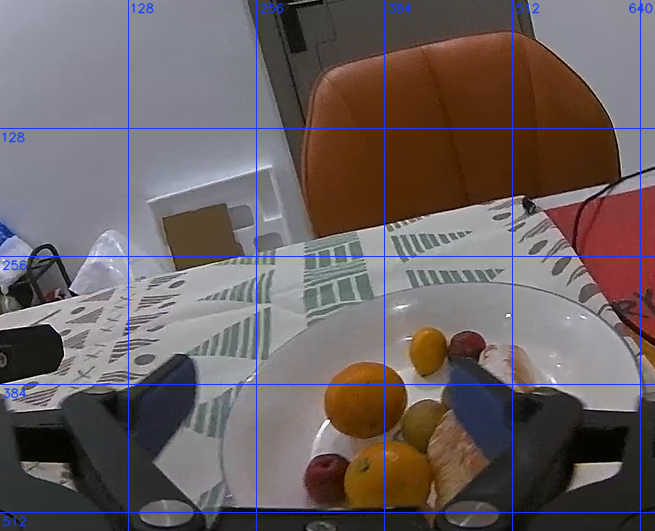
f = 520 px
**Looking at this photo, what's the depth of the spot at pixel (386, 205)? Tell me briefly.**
Roughly 72.2 cm.

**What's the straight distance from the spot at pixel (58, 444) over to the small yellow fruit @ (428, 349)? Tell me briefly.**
24.4 cm or so.

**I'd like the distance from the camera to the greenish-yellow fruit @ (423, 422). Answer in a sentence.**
I'd say 24.5 cm.

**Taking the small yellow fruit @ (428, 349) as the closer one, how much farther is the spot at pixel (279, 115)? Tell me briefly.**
Around 135.9 cm, I think.

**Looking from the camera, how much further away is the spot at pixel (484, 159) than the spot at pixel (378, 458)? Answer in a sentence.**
That's about 54.7 cm.

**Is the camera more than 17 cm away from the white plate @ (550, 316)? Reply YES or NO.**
YES

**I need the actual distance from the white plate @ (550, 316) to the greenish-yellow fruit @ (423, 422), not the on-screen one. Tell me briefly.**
Close to 9.7 cm.

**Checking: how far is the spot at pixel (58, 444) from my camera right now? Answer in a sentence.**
I'd say 8.0 cm.

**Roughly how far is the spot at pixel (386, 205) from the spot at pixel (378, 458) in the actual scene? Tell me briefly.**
Close to 53.9 cm.

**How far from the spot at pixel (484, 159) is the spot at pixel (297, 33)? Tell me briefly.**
Looks like 103.2 cm.

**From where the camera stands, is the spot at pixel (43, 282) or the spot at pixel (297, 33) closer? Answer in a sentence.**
The spot at pixel (297, 33) is the nearer one.

